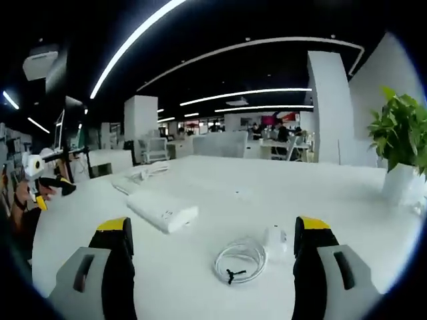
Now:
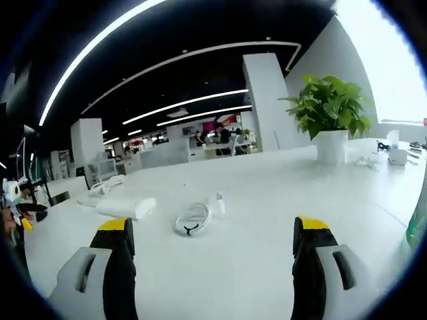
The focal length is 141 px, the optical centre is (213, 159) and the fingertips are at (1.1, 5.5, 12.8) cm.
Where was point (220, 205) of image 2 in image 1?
[282, 249]
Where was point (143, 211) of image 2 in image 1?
[180, 223]
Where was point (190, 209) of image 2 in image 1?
[240, 244]
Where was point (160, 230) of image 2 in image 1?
[197, 261]
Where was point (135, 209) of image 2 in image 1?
[169, 220]
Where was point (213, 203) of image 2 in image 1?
[273, 244]
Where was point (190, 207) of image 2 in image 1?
[241, 241]
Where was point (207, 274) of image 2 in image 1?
out of view
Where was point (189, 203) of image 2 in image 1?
[241, 233]
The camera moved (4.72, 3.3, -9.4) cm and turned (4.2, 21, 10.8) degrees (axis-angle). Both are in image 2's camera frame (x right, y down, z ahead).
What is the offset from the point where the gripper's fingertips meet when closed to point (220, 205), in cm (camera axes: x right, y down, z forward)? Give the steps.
In image 1: (282, 249)
Lens distortion: too large to triangulate
Estimated depth ≈ 26.3 cm
Right of the camera ≈ 1.3 cm
Down from the camera ≈ 8.9 cm
From the fingertips = (right, down, depth) − fingertips = (1.3, 8.9, 26.3) − (1.1, 5.5, 12.8) = (0.2, 3.4, 13.5) cm
Between the fingers? no
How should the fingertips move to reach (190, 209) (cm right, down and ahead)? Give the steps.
In image 1: (240, 244)
Lens distortion: too large to triangulate
Estimated depth ≈ 27.6 cm
Right of the camera ≈ -4.7 cm
Down from the camera ≈ 10.4 cm
From the fingertips = (right, down, depth) − fingertips = (-4.7, 10.4, 27.6) − (1.1, 5.5, 12.8) = (-5.8, 4.9, 14.8) cm
Between the fingers? no
